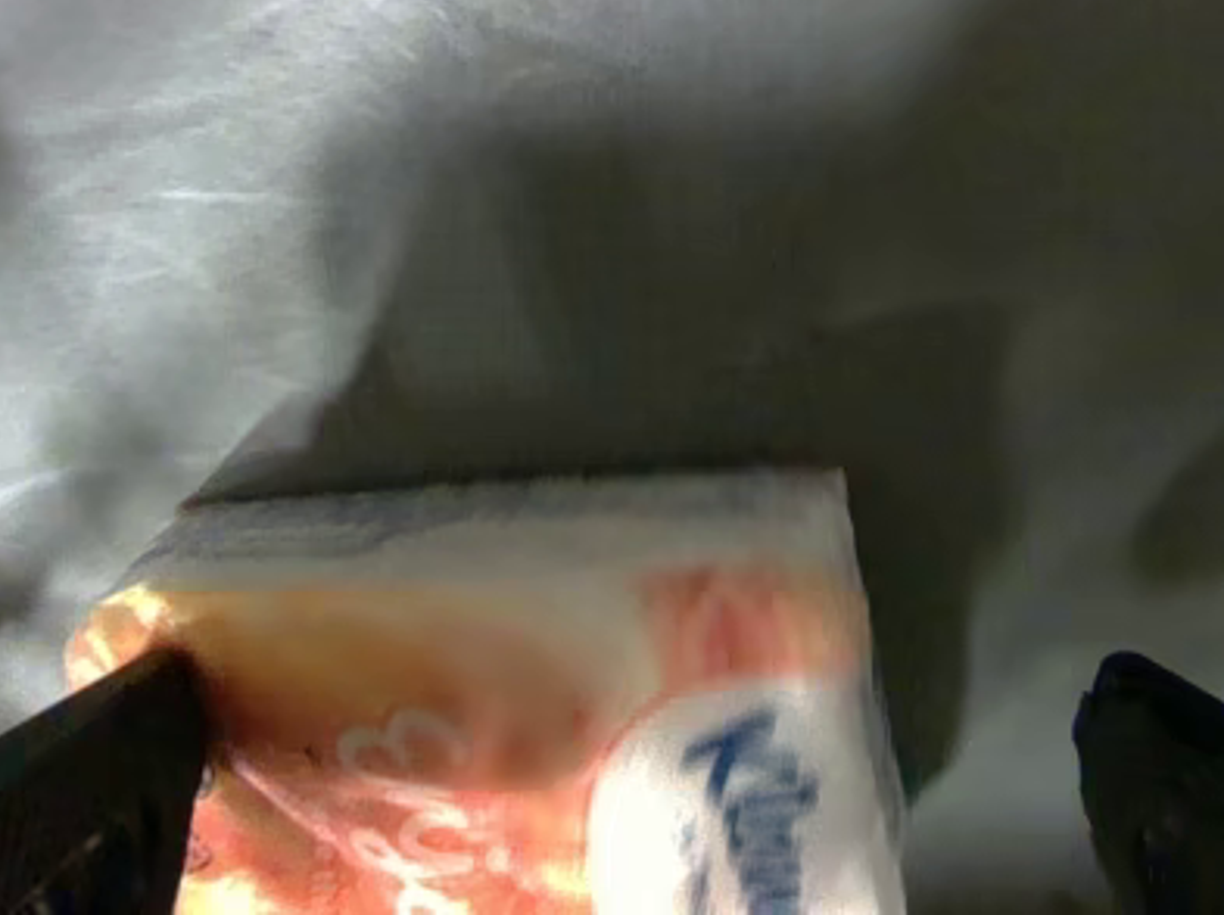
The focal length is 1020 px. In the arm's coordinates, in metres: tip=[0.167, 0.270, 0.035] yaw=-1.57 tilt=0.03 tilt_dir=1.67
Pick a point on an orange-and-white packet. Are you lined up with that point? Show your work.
Orange-and-white packet: at (537, 670)
Going straight down, the gripper lands at: (621, 713)
Error right in the image ≈ -0.007 m
Error up in the image ≈ 0.011 m
Image right, in the arm's axes = (cos(yaw), sin(yaw)) = (cos(-1.57), sin(-1.57)) = (0.001, -1.000)
Image up, in the arm's axes = (-sin(yaw), cos(yaw)) = (1.000, 0.001)
Move = error right * image right + error up * image up = -0.007 * (0.001, -1.000) + 0.011 * (1.000, 0.001) = (0.011, 0.007) m
New position = tip + move = (0.167, 0.270) + (0.011, 0.007) = (0.178, 0.277) m
Distance to move = sqrt(0.011^2 + 0.007^2) = 0.013 m
Lined up (within 0.02 m)? 0.013 < 0.02, so yes
